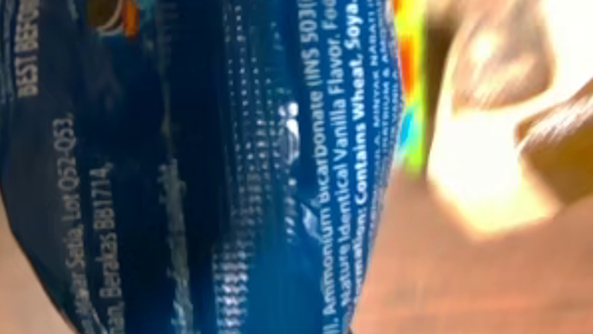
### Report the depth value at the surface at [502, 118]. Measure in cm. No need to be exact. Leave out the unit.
34

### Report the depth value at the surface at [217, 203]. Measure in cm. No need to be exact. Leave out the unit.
6

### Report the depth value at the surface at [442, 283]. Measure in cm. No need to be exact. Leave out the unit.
42

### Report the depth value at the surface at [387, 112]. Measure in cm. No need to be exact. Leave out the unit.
7

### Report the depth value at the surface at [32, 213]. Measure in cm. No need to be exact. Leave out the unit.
6

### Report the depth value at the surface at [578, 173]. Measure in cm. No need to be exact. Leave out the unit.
35

